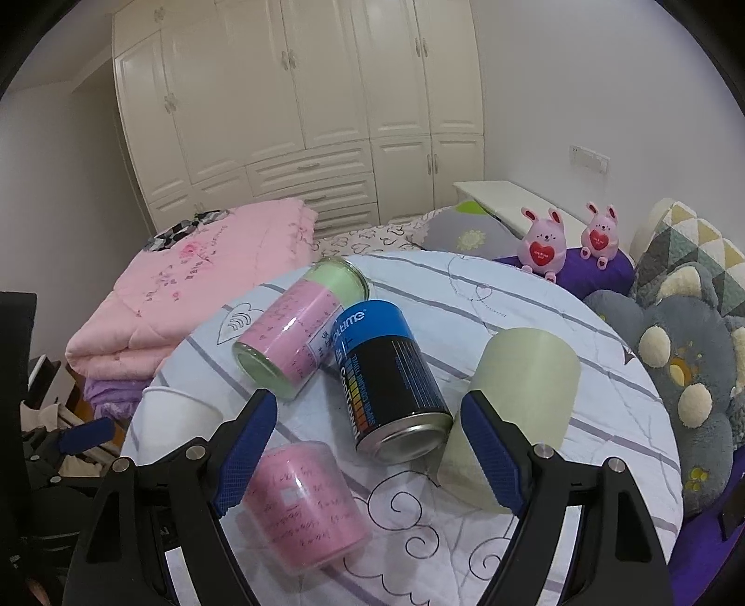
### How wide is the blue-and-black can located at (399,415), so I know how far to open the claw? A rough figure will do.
Somewhere near 6 cm.

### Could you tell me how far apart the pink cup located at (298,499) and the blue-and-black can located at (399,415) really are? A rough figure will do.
approx 7 cm

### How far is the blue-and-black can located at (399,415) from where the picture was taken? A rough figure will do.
15 cm, roughly.

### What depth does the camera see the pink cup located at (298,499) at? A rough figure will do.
Depth: 12 cm.

